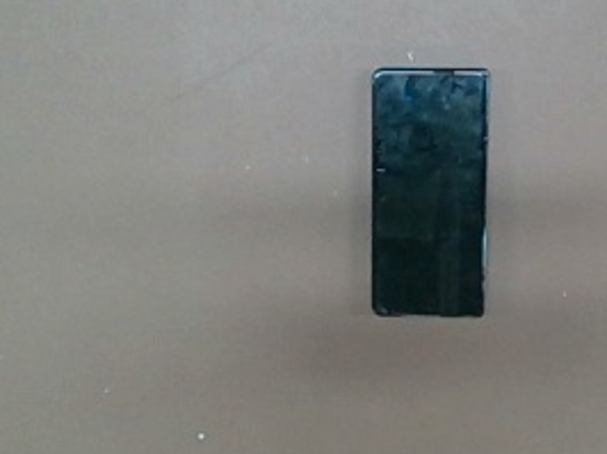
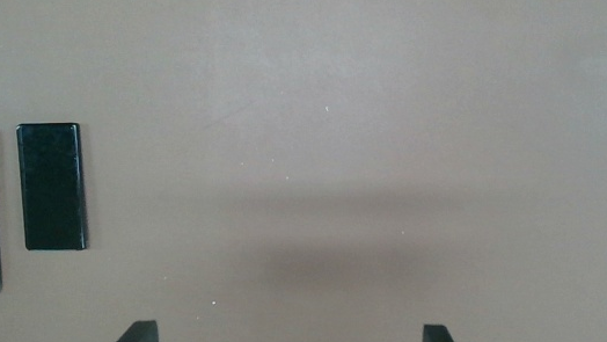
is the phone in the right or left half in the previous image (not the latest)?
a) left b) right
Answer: b) right
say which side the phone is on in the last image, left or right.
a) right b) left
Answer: b) left
